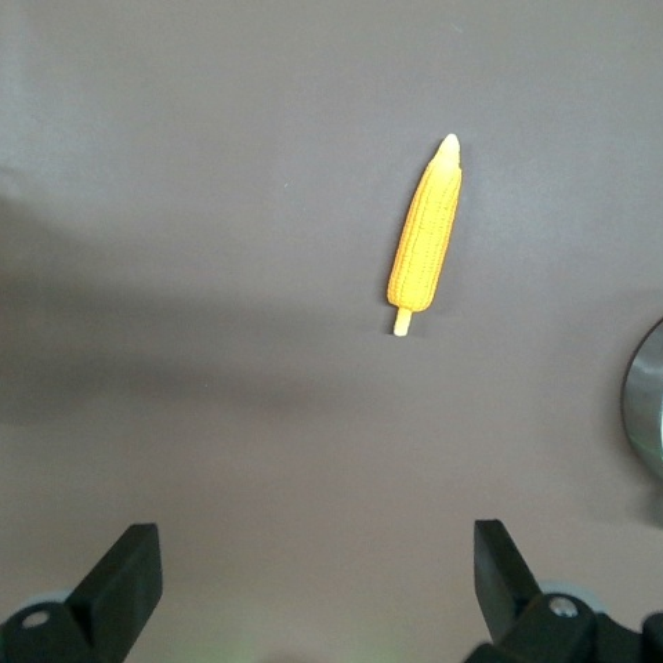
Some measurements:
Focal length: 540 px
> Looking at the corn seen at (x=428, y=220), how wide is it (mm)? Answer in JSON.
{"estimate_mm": 46}
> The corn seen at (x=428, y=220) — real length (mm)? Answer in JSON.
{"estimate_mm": 213}
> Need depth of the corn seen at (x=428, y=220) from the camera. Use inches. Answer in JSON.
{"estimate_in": 20.9}
